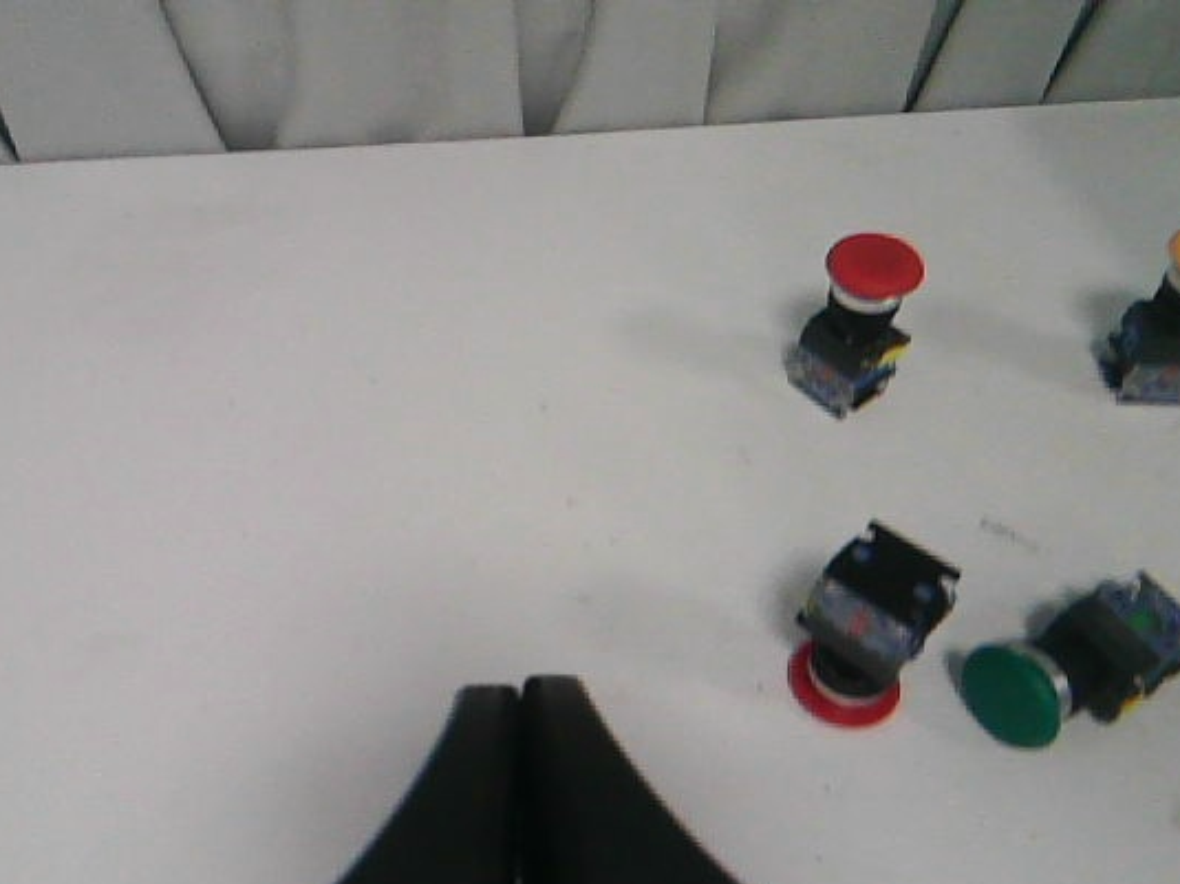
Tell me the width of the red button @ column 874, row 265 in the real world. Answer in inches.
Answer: 1.4 inches
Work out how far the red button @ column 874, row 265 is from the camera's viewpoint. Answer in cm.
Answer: 42.4 centimetres
